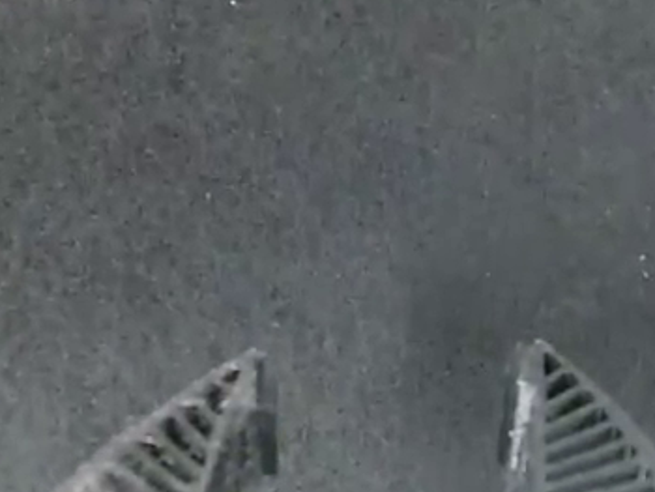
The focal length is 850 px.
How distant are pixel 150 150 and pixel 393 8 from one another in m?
0.059

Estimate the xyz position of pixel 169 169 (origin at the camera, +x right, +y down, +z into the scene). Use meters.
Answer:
(-0.033, -0.016, 0.177)

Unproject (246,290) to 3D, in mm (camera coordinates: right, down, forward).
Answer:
(-16, 9, 170)

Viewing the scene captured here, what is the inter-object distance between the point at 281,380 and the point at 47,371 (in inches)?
1.85

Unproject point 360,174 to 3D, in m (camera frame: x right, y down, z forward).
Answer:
(0.007, -0.014, 0.173)

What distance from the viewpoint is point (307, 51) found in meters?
0.180

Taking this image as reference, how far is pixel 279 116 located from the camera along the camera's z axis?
0.582ft

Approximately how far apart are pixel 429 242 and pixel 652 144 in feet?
0.159

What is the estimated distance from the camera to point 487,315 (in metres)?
0.165

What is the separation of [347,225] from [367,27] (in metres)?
0.043

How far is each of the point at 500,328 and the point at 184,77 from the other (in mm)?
84

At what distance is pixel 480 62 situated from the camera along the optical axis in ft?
0.578

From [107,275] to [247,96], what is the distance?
0.047 meters

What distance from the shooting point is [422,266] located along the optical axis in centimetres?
16.8

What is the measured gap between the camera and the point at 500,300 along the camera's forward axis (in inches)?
6.51

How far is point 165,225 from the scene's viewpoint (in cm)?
17.4

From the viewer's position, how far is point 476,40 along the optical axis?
0.177 meters

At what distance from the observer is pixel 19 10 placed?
0.188m
